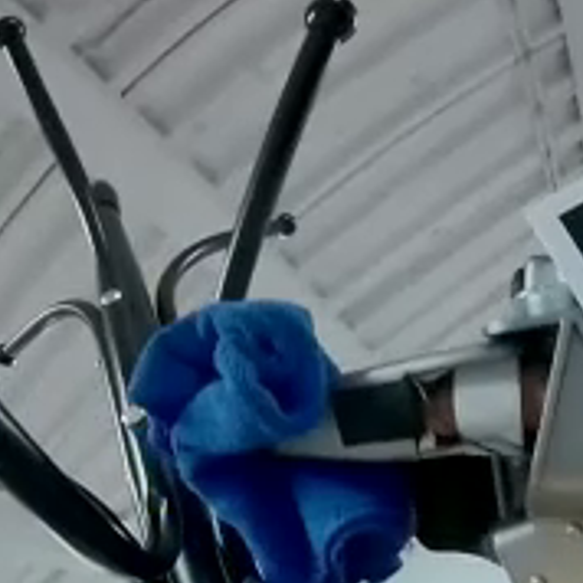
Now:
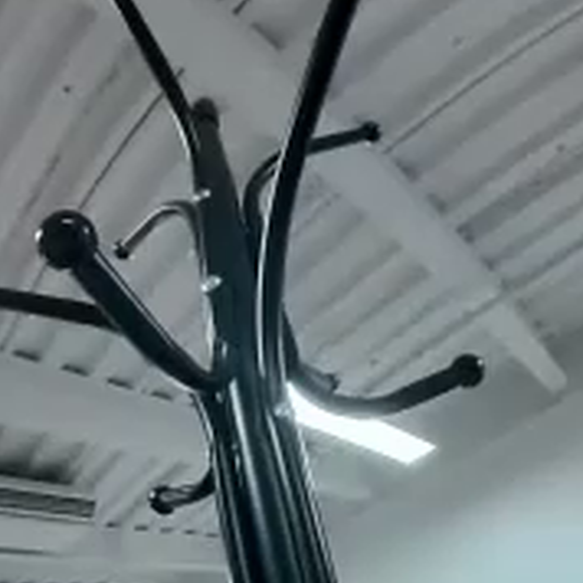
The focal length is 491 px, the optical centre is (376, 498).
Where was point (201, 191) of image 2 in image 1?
[110, 292]
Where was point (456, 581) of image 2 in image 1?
out of view
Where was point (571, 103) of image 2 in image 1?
[445, 191]
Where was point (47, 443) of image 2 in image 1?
out of view
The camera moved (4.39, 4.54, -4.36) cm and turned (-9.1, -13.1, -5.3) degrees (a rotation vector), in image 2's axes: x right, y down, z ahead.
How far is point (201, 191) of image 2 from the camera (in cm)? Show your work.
Match in image 1: (110, 292)
Lens distortion: too large to triangulate
Estimated depth ≈ 29.5 cm
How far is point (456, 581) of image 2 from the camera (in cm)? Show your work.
Match in image 1: out of view, so can't triangulate
Estimated depth ≈ 353.0 cm
